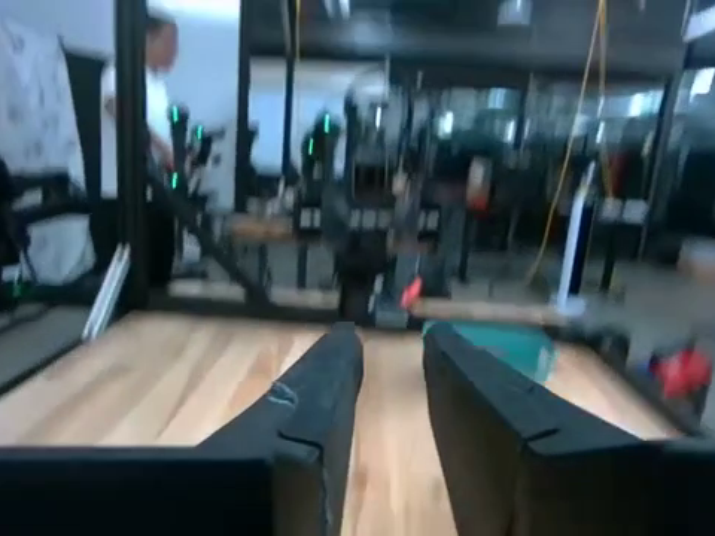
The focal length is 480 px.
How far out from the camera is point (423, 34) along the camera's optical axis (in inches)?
142.34

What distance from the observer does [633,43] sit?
143.08 inches

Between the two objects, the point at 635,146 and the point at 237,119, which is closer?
the point at 237,119

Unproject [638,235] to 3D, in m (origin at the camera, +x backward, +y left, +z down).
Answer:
(-4.052, -2.346, -0.268)

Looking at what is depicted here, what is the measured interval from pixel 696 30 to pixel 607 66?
2.240ft

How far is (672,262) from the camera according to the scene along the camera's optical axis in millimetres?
4100

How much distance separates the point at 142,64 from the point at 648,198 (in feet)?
13.911

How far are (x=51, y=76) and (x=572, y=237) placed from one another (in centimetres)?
381.2

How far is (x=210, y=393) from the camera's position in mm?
554

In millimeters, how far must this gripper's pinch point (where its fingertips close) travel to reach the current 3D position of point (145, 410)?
480

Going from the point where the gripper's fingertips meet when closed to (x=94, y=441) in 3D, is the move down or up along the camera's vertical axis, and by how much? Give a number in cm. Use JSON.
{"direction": "down", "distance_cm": 14.5}

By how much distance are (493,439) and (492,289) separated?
4034 millimetres

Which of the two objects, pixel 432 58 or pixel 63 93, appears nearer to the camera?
pixel 63 93

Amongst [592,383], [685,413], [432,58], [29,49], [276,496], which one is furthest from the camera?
[432,58]

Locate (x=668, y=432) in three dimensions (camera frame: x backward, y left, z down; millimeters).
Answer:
(-536, -343, 182)

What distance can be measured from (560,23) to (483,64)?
0.621m

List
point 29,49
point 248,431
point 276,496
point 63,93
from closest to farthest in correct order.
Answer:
point 276,496
point 248,431
point 29,49
point 63,93

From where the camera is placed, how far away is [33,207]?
0.796m

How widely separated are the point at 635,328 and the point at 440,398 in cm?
384.1

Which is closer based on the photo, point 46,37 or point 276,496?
point 276,496

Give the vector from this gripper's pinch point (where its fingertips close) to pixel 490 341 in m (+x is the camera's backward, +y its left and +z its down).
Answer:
(-0.538, -0.168, 0.080)

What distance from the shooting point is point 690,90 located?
378.1 cm

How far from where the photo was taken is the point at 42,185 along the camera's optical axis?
0.801 meters

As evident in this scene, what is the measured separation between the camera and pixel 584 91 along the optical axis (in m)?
3.725

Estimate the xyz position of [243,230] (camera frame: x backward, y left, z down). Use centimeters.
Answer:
(-183.7, 43.2, -14.5)

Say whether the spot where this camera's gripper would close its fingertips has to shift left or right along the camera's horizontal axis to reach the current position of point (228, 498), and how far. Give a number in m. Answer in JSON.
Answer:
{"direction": "left", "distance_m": 0.019}

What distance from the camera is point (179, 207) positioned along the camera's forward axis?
2.429ft
